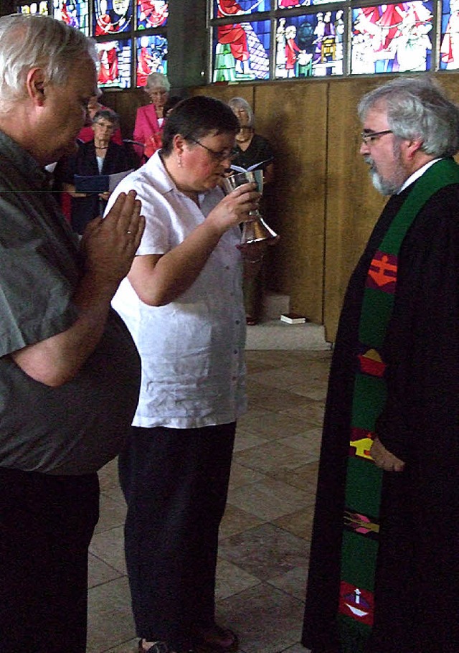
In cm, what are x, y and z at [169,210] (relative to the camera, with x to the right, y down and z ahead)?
(-16, -31, 226)

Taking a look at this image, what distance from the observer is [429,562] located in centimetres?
216

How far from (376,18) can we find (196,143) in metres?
4.60

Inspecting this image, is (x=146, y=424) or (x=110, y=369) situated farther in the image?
(x=146, y=424)

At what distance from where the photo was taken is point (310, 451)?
4352 millimetres

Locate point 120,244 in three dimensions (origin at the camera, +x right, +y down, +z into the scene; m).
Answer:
(-0.21, -0.16, 1.59)

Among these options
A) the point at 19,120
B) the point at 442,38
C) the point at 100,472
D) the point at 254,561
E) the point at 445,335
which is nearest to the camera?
the point at 19,120

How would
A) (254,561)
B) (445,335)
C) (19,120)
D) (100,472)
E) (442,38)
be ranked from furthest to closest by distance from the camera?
(442,38)
(100,472)
(254,561)
(445,335)
(19,120)

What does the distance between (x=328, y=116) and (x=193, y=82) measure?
1.74m

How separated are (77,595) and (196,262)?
872 millimetres

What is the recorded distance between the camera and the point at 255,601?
2.88m

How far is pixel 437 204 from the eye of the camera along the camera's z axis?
2.11m

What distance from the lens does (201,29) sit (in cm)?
759

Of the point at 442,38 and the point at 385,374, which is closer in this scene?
the point at 385,374

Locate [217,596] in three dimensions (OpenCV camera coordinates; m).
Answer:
(-0.04, 0.94, 2.91)

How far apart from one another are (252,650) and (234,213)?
1.38m

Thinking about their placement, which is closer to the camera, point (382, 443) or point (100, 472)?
point (382, 443)

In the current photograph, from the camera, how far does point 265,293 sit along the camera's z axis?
7.02 metres

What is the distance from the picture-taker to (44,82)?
59.1 inches

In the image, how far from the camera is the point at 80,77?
1.54 metres

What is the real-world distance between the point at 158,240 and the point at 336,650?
130 centimetres

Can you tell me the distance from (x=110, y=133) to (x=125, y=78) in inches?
105

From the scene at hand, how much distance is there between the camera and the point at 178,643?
95.5 inches
